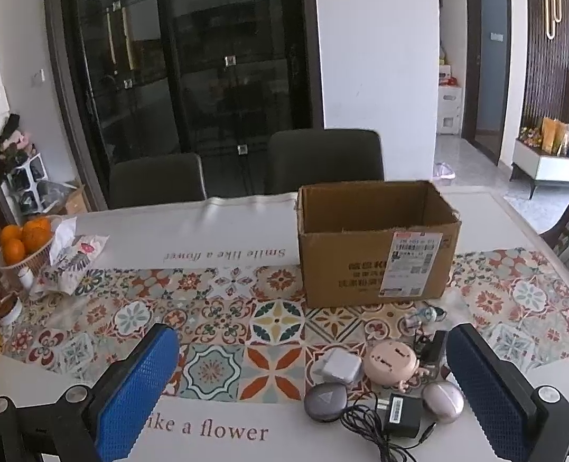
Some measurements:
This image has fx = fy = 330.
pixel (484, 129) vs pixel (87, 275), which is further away pixel (484, 129)
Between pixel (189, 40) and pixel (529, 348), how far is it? approximately 1.78 meters
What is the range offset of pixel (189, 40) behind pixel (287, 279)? approximately 0.84 meters
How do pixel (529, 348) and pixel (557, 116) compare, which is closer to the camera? pixel (529, 348)
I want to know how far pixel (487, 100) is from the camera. approximately 2.90 meters
